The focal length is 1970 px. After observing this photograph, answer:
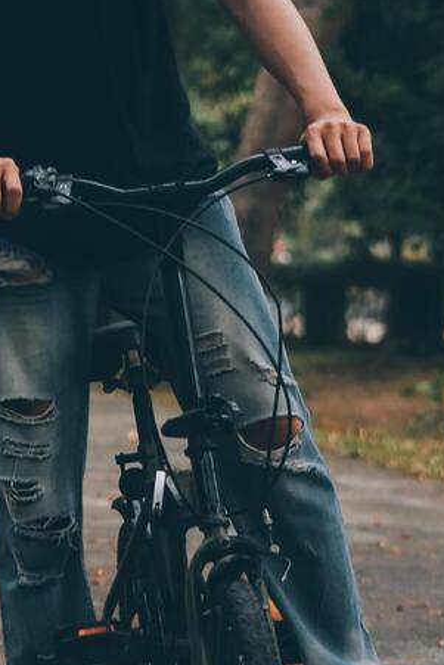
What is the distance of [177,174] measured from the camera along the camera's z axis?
12.2 ft

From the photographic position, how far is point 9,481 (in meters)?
3.76

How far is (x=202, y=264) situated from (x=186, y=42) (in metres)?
21.6

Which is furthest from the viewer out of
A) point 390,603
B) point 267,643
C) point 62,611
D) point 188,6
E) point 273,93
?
point 188,6

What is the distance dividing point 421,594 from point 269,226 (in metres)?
9.25

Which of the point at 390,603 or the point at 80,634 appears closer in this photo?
the point at 80,634

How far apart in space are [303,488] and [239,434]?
0.51 feet

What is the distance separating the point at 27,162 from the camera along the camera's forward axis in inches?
146

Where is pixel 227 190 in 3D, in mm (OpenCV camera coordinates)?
(11, -254, 3527)

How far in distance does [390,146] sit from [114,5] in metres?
19.3

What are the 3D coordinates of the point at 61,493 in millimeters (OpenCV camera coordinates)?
(-306, 306, 3779)

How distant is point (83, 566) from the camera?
3900mm

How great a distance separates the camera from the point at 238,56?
78.9ft

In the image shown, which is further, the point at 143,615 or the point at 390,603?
the point at 390,603

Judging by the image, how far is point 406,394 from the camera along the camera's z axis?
16.5 m

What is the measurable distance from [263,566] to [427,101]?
19.3 meters

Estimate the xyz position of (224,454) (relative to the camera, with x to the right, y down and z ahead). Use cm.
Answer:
(1, 22, 359)

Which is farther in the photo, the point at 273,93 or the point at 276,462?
the point at 273,93

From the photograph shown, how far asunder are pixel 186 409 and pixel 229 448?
0.36 feet

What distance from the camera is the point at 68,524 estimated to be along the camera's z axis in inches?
149

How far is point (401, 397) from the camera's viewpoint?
17868mm

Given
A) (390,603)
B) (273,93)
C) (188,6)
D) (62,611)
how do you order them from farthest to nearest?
(188,6)
(273,93)
(390,603)
(62,611)

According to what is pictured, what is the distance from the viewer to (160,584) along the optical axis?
361 centimetres
